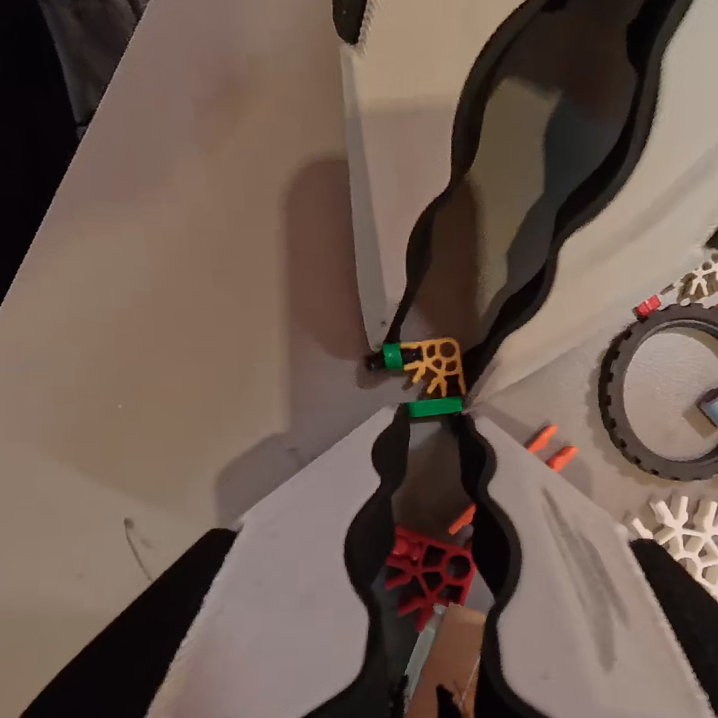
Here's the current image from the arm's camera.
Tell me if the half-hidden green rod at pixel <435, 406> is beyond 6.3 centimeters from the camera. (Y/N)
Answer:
Y
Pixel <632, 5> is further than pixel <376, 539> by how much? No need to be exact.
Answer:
7 centimeters
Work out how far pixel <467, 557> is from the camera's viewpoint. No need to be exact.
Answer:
14 centimeters
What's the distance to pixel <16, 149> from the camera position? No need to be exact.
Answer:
21 centimeters
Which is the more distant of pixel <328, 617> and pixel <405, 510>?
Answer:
pixel <405, 510>
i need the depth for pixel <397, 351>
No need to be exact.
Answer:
15 centimeters
